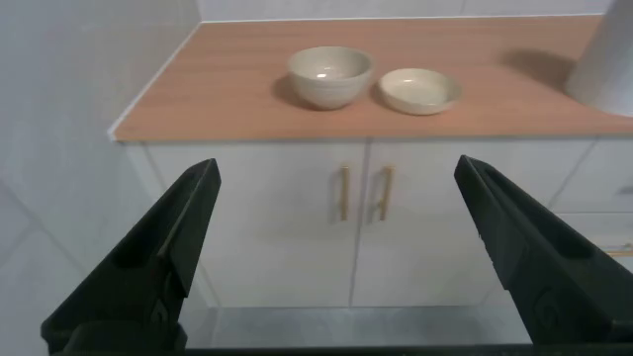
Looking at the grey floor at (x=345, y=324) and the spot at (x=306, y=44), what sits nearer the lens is the spot at (x=306, y=44).
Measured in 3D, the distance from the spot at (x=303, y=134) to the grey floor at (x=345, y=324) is 729 millimeters.
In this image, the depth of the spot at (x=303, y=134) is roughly 493 millimeters.
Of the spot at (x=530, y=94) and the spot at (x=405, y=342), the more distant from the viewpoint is the spot at (x=405, y=342).
